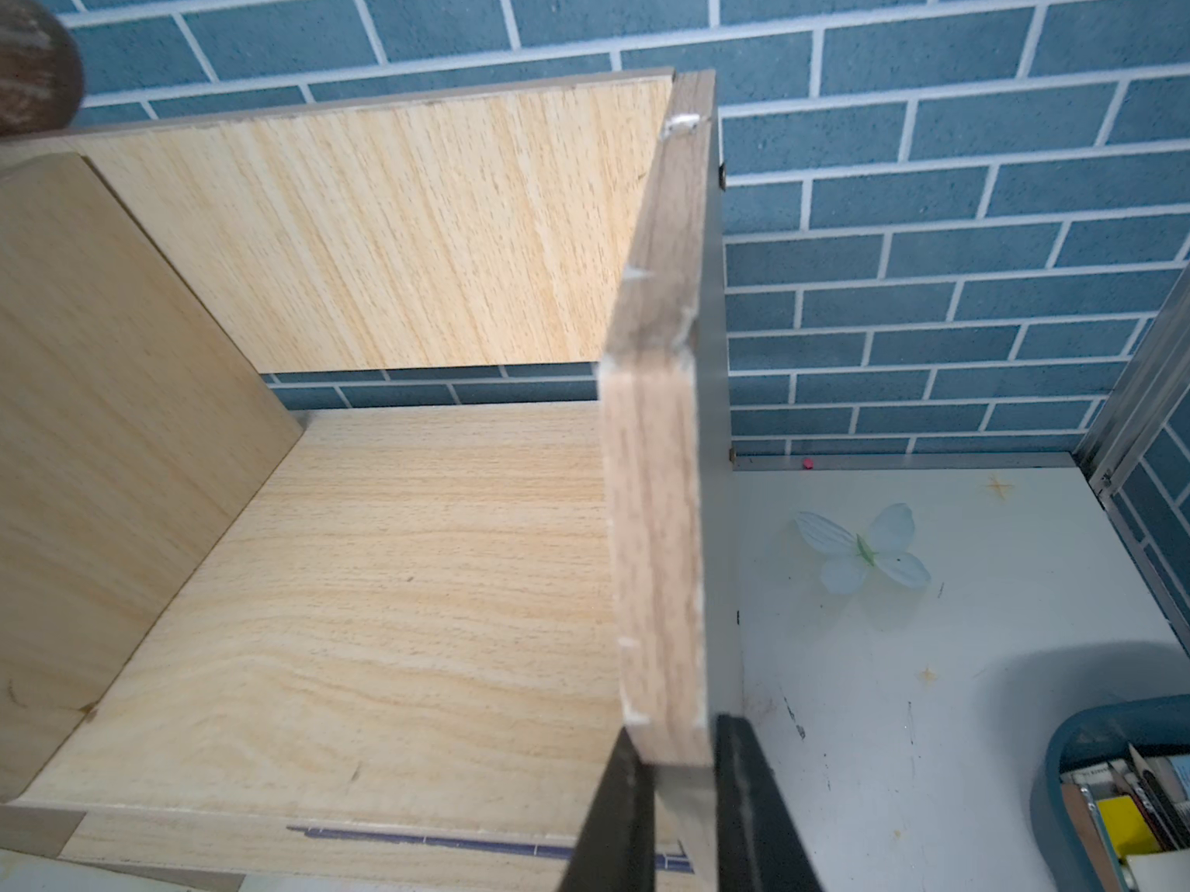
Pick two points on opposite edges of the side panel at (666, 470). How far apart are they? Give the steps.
Real span ≈ 9.1 cm
Opposite edges: (653, 161), (680, 766)
Span in the image = √((680 − 653)² + (766 − 161)²) = 606 px
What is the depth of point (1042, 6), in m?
0.305
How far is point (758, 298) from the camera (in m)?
0.440
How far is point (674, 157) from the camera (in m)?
0.097
